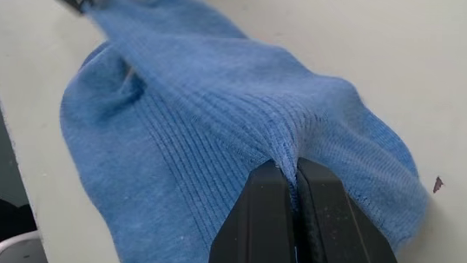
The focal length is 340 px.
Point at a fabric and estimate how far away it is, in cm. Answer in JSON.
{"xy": [182, 104], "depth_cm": 13.0}
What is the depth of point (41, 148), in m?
0.203
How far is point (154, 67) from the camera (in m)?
0.151
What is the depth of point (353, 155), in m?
0.129
